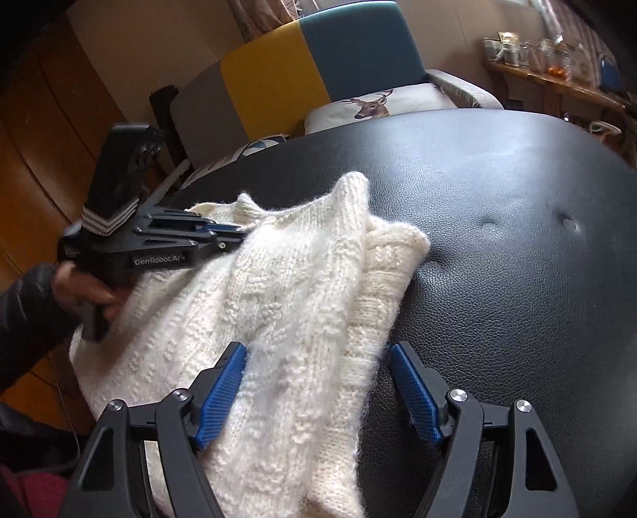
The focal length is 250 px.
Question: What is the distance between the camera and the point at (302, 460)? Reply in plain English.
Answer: Roughly 0.073 m.

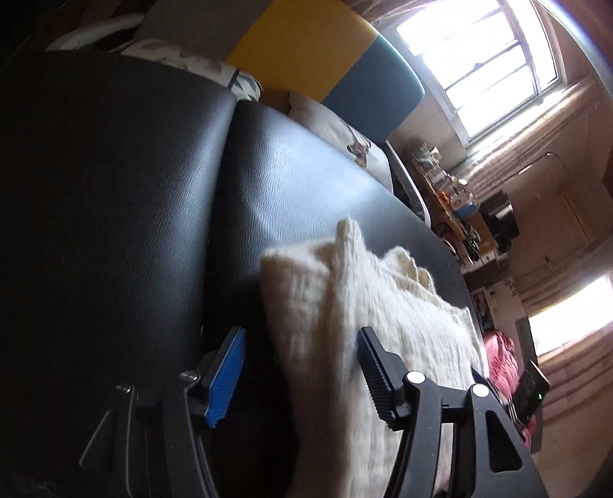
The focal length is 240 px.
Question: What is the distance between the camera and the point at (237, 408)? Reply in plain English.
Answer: Roughly 0.110 m.

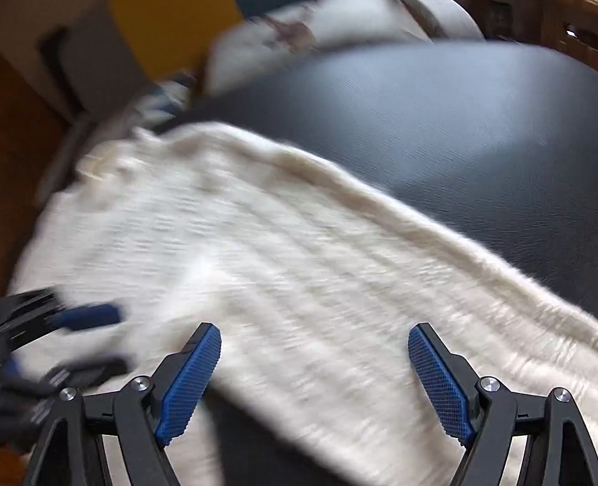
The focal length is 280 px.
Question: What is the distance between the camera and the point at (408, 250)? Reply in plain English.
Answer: Roughly 0.130 m.

